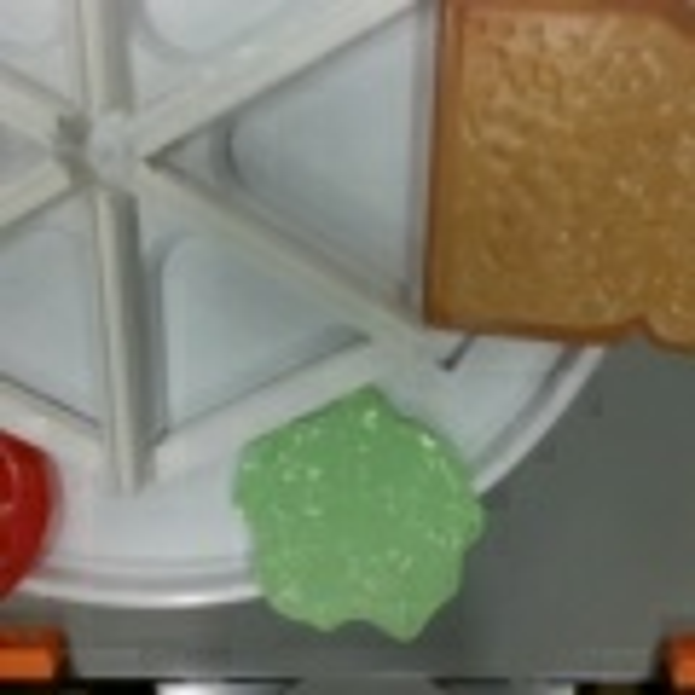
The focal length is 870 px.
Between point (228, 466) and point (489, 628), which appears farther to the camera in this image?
point (489, 628)

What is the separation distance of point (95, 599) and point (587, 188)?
7.20 inches

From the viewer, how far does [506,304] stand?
0.721 ft

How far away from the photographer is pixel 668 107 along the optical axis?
196 mm

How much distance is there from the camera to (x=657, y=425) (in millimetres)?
337

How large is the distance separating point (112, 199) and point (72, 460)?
0.249 feet

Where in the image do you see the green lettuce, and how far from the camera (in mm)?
(361,512), 253 mm

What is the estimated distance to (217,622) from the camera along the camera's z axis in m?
0.383

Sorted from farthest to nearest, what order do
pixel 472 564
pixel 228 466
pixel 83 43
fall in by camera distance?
pixel 472 564, pixel 228 466, pixel 83 43

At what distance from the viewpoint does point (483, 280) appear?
0.219 meters

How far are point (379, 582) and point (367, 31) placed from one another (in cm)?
15.0

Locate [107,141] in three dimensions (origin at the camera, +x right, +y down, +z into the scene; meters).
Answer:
(-0.062, -0.054, 0.204)

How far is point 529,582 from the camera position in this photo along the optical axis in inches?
14.50

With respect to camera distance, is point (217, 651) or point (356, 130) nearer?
point (356, 130)

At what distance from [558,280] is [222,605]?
0.233 metres

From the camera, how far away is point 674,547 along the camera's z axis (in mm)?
356

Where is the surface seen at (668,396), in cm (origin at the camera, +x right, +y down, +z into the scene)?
(11.0, 0.8, 33.1)

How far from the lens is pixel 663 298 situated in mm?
213

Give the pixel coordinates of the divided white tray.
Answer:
(176, 309)
